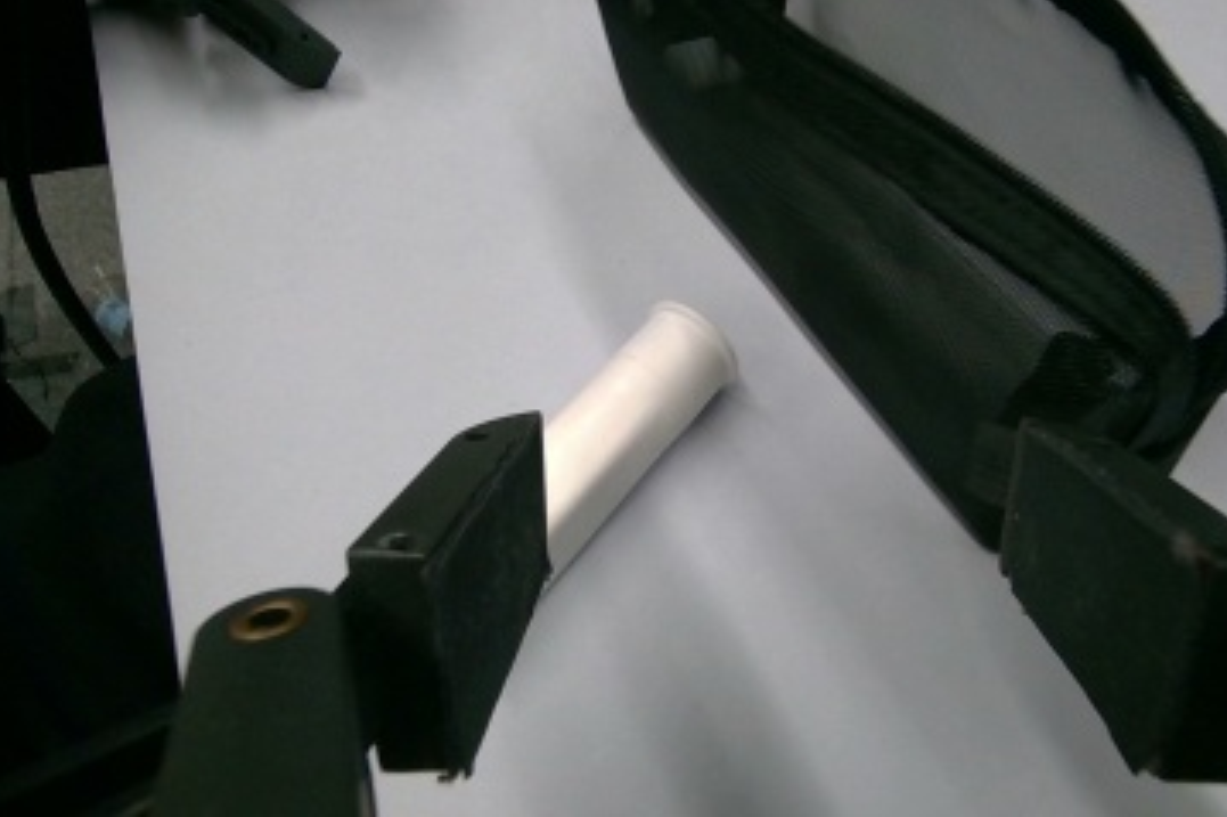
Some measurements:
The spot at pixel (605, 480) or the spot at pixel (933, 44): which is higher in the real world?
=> The spot at pixel (933, 44)
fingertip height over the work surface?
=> 6.0 cm
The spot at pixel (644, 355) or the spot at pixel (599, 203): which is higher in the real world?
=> The spot at pixel (644, 355)
